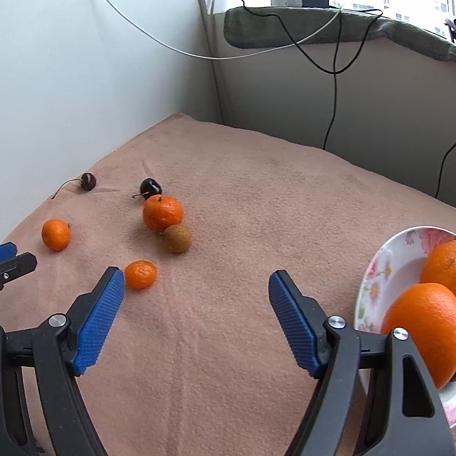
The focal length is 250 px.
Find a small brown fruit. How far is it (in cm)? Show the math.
Position in the image: (177, 238)
Endpoints: (174, 224), (180, 252)
Size in the image = sqrt((180 - 174)^2 + (252 - 224)^2) = 29 px
Real size: about 2.6 cm
Depth = focal length * real size / size in the image = 250 * 2.6 / 29 = 22.4 cm
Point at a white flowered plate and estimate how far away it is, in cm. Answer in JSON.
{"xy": [393, 270], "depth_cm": 14.2}
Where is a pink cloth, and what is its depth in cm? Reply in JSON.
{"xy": [195, 383], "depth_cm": 13.9}
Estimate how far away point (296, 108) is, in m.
0.400
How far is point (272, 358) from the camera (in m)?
0.142
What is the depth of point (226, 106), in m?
0.525
